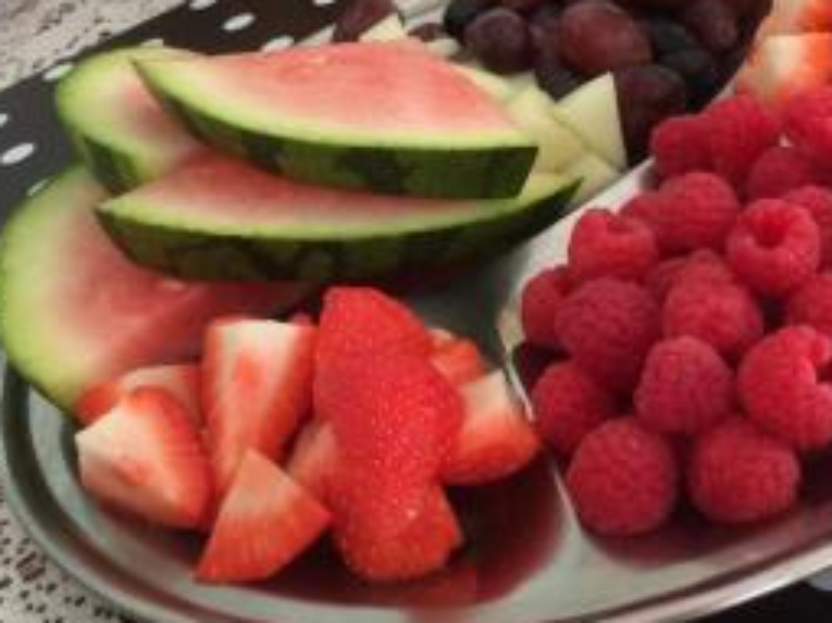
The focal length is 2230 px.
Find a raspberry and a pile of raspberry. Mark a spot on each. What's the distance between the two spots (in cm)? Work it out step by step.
Raspberry: at (794, 389), depth: about 48.1 cm
Pile of raspberry: at (784, 304), depth: about 50.7 cm
Difference in the image plane: about 1.5 cm
Depth difference = 50.7 - 48.1 = 2.6 cm
Straight-line distance = sqrt(difference in the image plane^2 + depth difference^2) = sqrt(1.5^2 + 2.6^2) = 3.0 cm
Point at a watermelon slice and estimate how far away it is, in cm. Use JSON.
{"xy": [311, 226], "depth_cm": 57.4}
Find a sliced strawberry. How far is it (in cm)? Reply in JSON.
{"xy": [252, 389], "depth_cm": 52.4}
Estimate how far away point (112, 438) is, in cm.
52.5
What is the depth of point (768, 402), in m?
0.483
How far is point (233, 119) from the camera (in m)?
0.585
